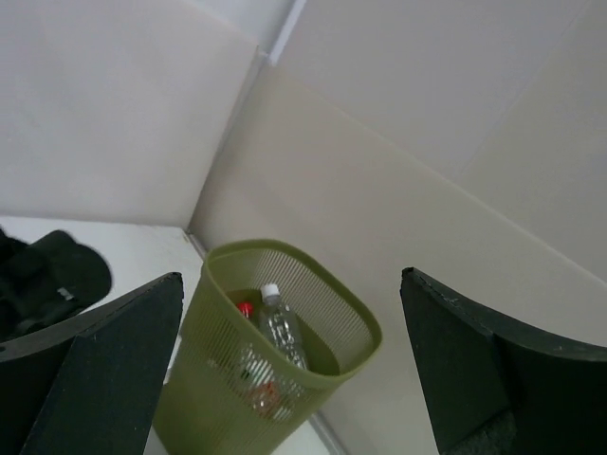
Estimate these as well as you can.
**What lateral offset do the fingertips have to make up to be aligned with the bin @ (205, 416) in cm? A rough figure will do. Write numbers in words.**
Left thirteen centimetres

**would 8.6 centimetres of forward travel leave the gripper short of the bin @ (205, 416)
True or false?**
False

